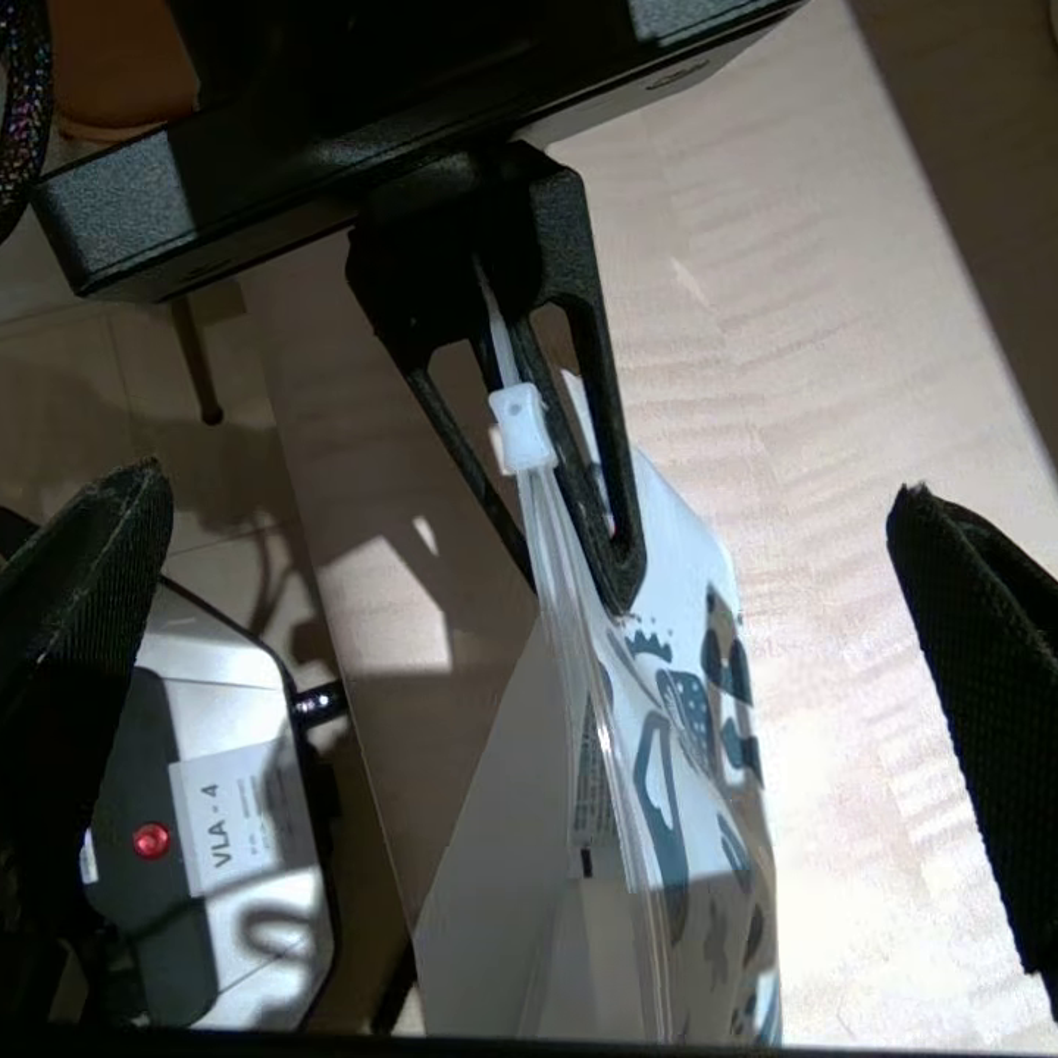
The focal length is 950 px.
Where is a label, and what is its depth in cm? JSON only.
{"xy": [244, 820], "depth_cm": 72.5}
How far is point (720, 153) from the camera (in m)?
0.294
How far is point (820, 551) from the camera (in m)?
0.267
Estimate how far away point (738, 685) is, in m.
0.202
